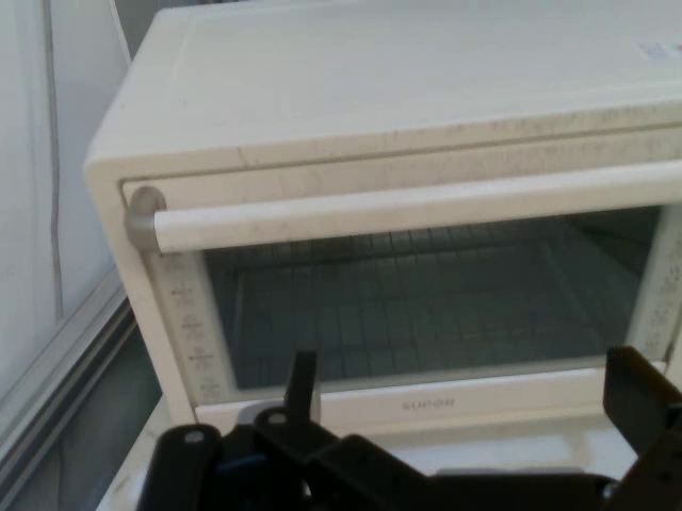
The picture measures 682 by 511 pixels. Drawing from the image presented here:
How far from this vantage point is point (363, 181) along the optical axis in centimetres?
41.5

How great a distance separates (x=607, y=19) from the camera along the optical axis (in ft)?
1.688

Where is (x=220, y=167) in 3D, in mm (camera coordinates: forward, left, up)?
(405, 76, 55)

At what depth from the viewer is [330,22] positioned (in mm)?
572

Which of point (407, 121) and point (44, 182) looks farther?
point (44, 182)

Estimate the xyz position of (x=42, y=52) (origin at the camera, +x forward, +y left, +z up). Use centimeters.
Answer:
(76.8, 35.3, 23.9)

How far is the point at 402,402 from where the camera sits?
22.39 inches

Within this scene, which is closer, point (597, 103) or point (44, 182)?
point (597, 103)

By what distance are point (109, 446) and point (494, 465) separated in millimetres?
527

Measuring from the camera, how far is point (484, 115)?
1.321 ft

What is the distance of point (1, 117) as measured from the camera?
2.321 ft

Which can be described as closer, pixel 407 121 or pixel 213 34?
pixel 407 121

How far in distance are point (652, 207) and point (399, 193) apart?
202 mm

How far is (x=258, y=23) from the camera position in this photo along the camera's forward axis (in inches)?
23.09

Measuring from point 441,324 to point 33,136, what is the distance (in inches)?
20.47

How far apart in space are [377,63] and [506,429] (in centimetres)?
34.9

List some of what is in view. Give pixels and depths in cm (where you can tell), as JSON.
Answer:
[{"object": "handle", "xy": [426, 208], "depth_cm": 37.3}, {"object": "glass door", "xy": [426, 298]}]

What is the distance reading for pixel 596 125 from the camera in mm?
403
